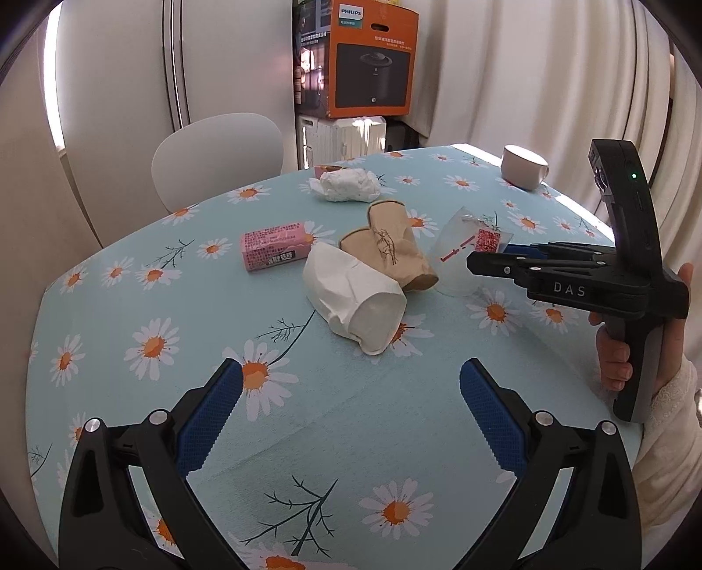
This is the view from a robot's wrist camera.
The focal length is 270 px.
What distance is point (431, 116) from the camera at, in inches? Just the number.

40.6

how far is point (533, 351) from point (533, 310) in real life
Report lengths in inches. Just the number.

2.0

Is distance camera to point (306, 58) smaller than 60 in?

yep

Give the depth of point (260, 313) relative to the camera. Report lengths in inches. Just the number.

8.3

From point (245, 162), how far is point (306, 58), in inches? Just the number.

22.3

How far is point (431, 116) from point (260, 313), in inches? Just the number.

48.4

